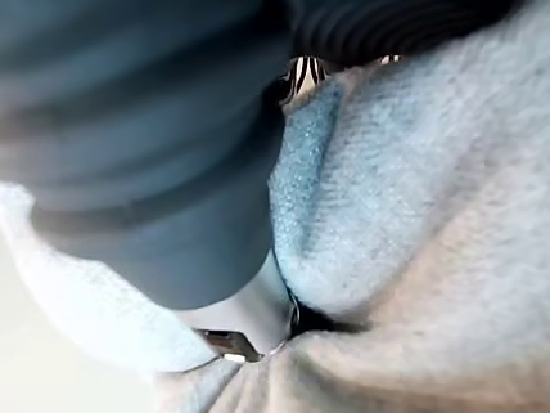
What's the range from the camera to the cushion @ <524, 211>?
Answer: approx. 5.7 cm
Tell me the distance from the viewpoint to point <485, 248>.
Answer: approx. 6.1 cm
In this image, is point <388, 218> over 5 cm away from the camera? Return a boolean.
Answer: true
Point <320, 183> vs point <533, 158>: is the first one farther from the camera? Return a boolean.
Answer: true
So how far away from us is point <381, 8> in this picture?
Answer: approx. 6.4 cm
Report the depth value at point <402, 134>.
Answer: approx. 7.0 cm
